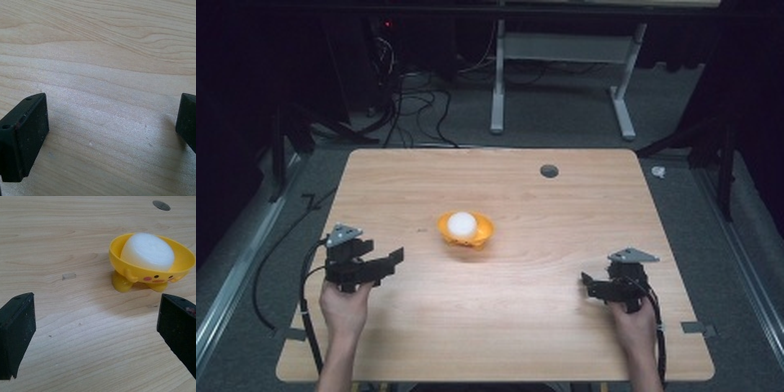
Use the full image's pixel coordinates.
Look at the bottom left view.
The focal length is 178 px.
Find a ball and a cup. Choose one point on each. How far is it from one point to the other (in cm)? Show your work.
Ball: at (148, 251), depth ≈ 21.6 cm
Cup: at (136, 273), depth ≈ 21.6 cm
Difference in the image plane ≈ 3.0 cm
Depth difference = 21.6 − 21.6 = 0.0 cm
Straight-line distance = √(difference in the image plane² + depth difference²) = √(3.0² + 0.0²) = 3.0 cm
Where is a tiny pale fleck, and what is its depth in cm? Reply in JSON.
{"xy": [69, 276], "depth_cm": 25.3}
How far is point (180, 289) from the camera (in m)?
0.285
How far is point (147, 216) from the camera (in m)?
0.406
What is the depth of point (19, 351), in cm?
7.8
